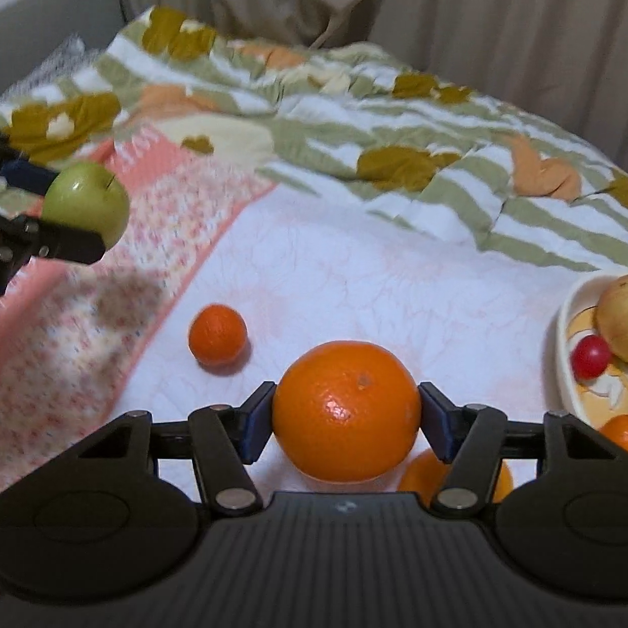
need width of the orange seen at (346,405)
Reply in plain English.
My estimate is 50 mm.
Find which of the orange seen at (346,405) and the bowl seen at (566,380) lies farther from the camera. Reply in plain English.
It's the bowl.
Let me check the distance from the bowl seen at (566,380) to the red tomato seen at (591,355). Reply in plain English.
They're about 44 mm apart.
